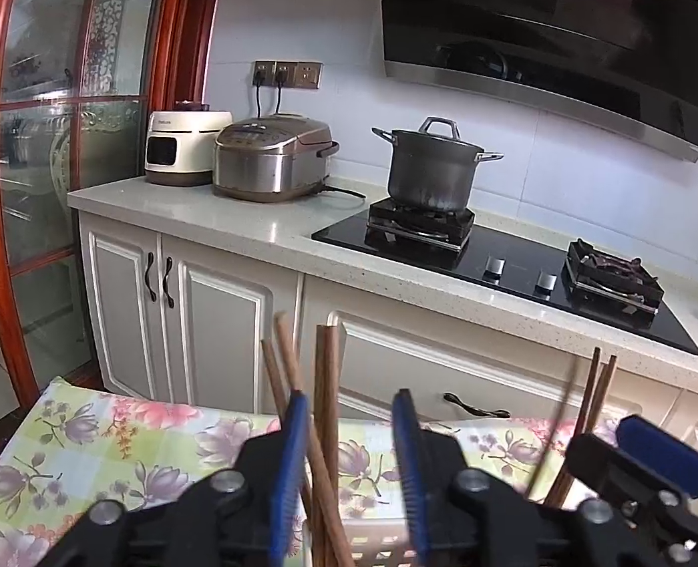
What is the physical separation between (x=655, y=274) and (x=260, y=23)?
150.5 cm

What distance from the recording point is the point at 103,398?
429 mm

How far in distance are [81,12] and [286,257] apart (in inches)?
43.51

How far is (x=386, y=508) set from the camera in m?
0.361

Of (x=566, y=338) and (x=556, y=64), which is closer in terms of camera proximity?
(x=566, y=338)

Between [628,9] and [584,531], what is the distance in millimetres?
1047

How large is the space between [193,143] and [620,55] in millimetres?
1138

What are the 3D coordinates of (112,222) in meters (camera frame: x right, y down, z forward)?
(-0.615, -0.166, 0.943)

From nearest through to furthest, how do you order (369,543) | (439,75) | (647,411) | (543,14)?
(369,543) < (647,411) < (543,14) < (439,75)

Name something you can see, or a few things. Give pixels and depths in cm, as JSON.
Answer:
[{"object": "rice cooker", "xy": [273, 157], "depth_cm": 94.8}, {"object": "counter", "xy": [233, 224], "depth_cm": 83.1}, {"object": "steel pot", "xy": [437, 167], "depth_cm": 82.2}, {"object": "floral tablecloth", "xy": [39, 485], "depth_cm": 28.8}]

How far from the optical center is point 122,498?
310mm

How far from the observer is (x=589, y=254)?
0.802m

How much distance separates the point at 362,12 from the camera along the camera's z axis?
3.553ft

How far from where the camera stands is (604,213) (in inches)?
39.88

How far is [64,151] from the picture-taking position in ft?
3.471

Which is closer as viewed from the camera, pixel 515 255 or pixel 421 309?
pixel 421 309

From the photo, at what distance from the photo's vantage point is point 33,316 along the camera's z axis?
1098 mm

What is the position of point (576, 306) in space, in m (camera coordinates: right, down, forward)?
(0.410, 0.037, 0.662)
